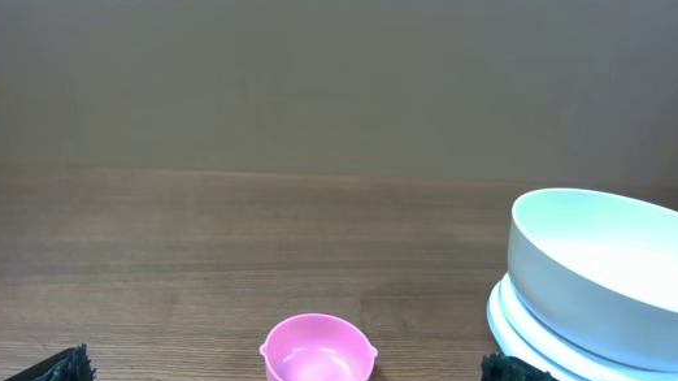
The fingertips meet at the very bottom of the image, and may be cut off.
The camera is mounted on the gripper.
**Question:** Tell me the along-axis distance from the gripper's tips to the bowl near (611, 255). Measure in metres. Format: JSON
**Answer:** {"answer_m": 0.239}

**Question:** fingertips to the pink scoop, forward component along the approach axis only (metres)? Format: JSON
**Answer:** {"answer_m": 0.169}

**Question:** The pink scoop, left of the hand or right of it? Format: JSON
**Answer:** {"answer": "right"}

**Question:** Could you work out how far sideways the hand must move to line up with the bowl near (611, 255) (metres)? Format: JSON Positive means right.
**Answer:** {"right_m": 0.267}

